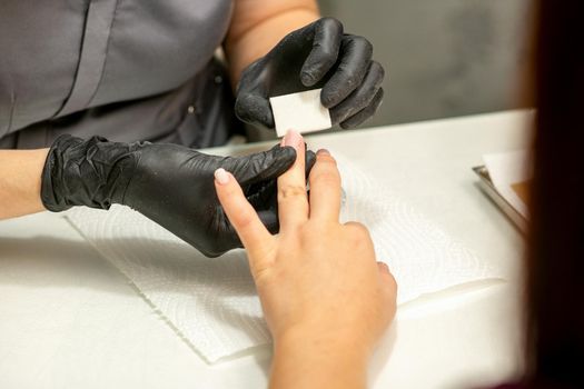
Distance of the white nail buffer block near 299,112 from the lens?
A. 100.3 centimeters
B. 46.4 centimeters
A
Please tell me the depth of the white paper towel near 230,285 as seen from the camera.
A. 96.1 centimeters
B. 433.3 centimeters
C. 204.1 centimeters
A
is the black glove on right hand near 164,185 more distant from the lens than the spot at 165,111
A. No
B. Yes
A
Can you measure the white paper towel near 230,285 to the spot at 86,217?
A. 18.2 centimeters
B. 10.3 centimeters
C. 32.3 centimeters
A
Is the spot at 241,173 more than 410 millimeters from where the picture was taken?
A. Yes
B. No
A
